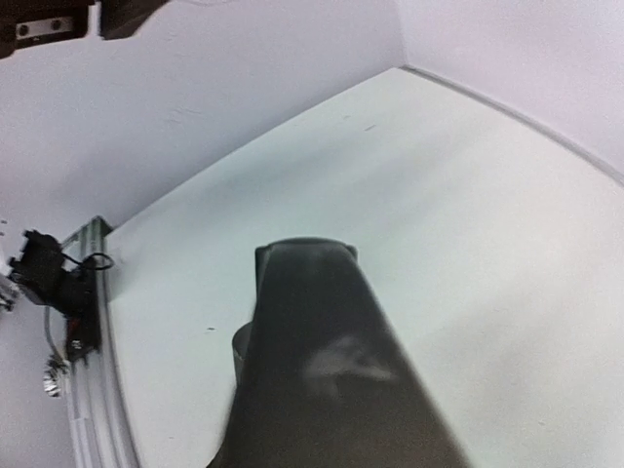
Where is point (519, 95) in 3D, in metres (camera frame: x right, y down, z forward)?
(0.372, -0.242, 0.469)

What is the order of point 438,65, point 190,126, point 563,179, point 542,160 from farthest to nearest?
point 438,65, point 190,126, point 542,160, point 563,179

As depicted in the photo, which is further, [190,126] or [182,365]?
[190,126]

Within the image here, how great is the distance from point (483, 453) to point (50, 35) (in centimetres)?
42.4

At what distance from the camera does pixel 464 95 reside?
1.777 feet

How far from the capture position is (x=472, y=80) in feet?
1.814

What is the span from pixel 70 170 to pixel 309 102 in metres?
0.482

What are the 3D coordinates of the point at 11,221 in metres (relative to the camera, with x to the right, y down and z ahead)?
(-0.574, -0.025, 0.482)

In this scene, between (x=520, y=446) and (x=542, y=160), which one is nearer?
(x=520, y=446)

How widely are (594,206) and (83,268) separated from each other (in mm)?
781

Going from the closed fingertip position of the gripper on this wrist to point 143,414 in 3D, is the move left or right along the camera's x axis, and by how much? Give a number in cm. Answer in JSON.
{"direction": "left", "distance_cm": 19.7}

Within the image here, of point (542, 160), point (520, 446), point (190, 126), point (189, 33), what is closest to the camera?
point (520, 446)

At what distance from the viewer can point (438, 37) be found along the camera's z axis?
1.837 feet

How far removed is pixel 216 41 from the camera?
493 mm

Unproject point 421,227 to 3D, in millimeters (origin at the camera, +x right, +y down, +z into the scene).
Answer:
(140, -8, 389)

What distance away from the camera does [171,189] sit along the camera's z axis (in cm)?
62.2

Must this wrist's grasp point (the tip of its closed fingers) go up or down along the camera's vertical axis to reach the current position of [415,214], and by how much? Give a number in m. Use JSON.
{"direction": "up", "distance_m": 0.076}

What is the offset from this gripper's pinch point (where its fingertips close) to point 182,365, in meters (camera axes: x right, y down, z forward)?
(-0.150, 0.106, 0.273)

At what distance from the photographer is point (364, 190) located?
1.505 ft

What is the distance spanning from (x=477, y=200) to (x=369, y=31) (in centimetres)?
43.9

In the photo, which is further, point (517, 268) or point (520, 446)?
point (517, 268)

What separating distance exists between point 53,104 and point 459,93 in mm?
719

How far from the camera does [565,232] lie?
31.6 centimetres

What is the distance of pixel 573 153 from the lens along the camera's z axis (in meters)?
0.381

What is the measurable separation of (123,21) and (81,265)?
50.2cm

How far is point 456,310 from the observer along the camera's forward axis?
312mm

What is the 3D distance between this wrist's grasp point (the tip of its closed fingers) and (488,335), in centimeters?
26.3
